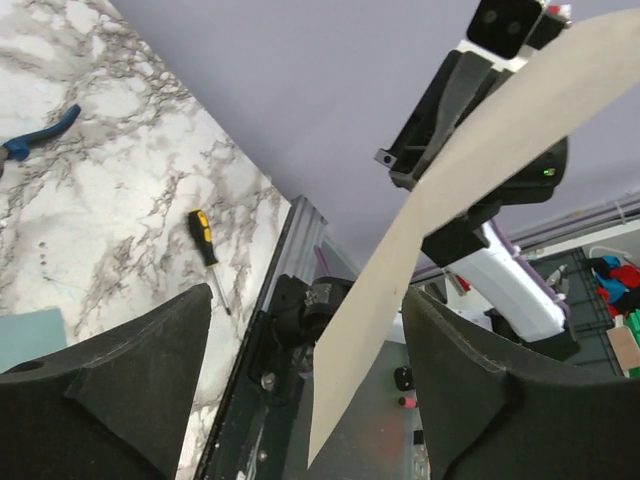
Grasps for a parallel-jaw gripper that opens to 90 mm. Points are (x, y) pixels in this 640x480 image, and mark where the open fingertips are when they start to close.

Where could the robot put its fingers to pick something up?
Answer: [[189, 250], [213, 238]]

